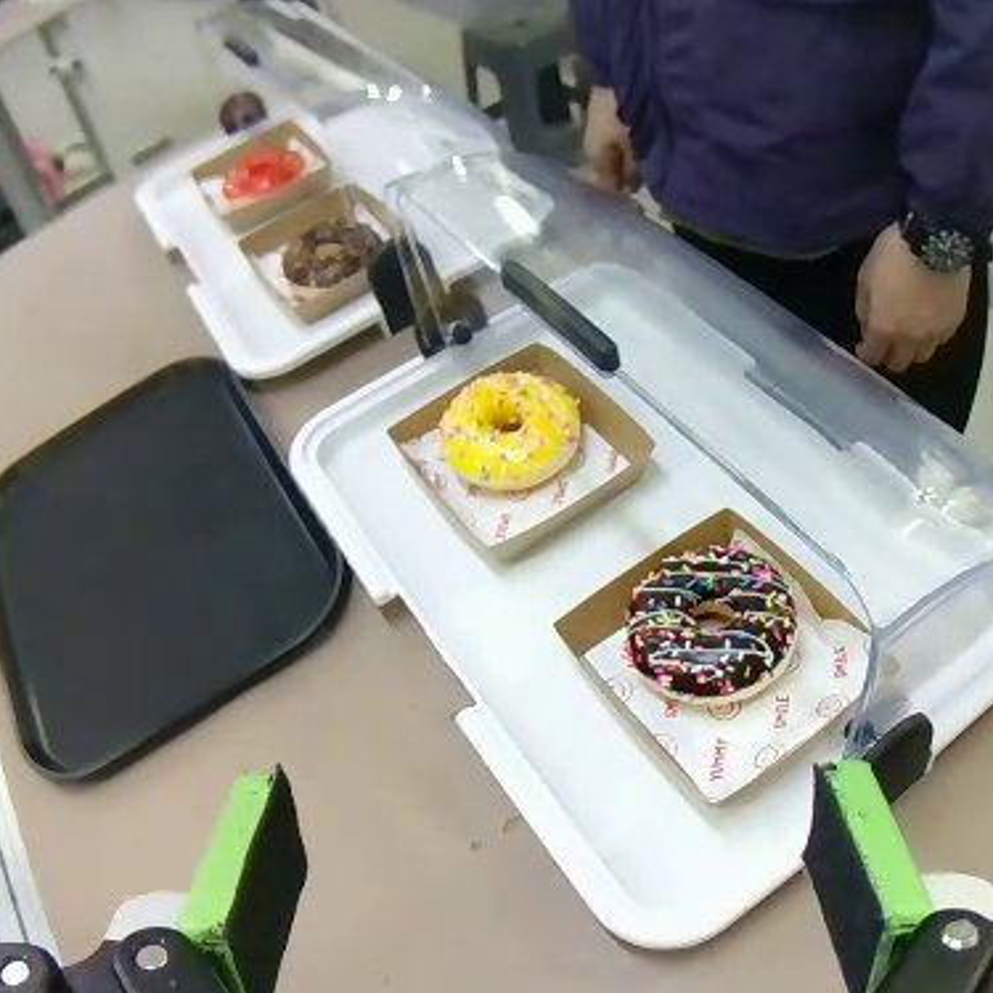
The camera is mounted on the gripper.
Would shoving the black tray seen at <157, 565> leftward bring it closer to the middle of the picture?
(1) no
(2) yes
1
A vertical line starts at the photo's centre and slides sideways. To reach a side edge without ever crossing the donut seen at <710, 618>, which way should it slide, right or left?
(1) left
(2) right
1
